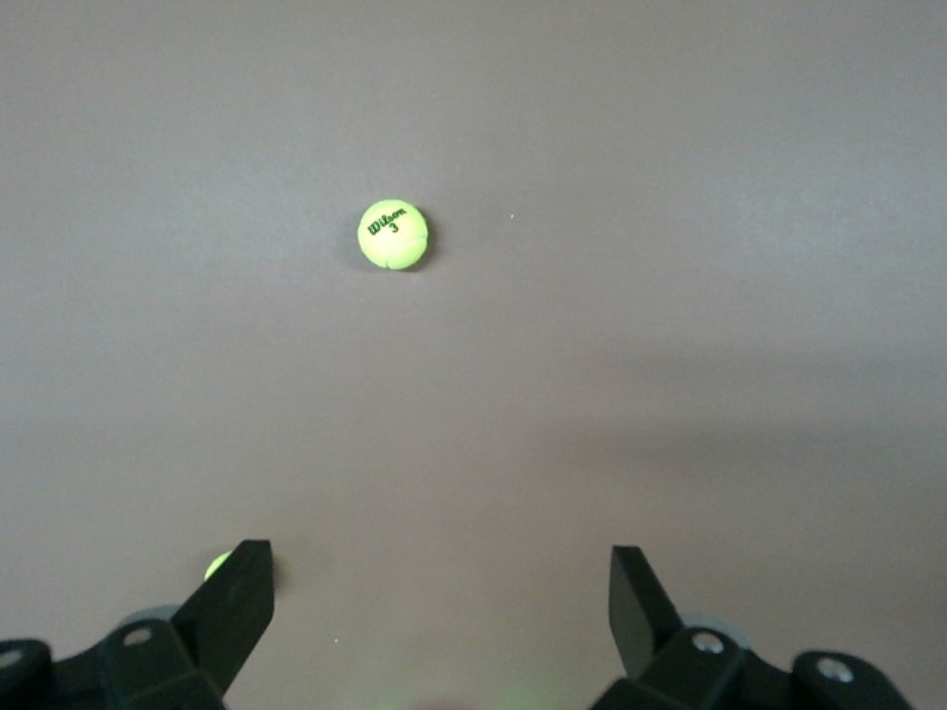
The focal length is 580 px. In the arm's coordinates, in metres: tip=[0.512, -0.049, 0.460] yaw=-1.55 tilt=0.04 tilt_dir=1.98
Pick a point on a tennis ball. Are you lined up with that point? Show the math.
Tennis ball: at (392, 228)
Going straight down, the gripper lands at: (484, 374)
Gap right in the image ≈ -0.083 m
Gap up in the image ≈ 0.151 m
Image right, in the arm's axes = (cos(yaw), sin(yaw)) = (cos(-1.55), sin(-1.55)) = (0.021, -1.000)
Image up, in the arm's axes = (-sin(yaw), cos(yaw)) = (1.000, 0.021)
Move = gap right · image right + gap up · image up = -0.083 · (0.021, -1.000) + 0.151 · (1.000, 0.021) = (0.149, 0.086) m
Goal = tip + move = (0.512, -0.049) + (0.149, 0.086) = (0.661, 0.037) m
Distance to move = √(0.149² + 0.086²) = 0.172 m
Lined up (within 0.02 m)? 0.172 ≥ 0.02, so no
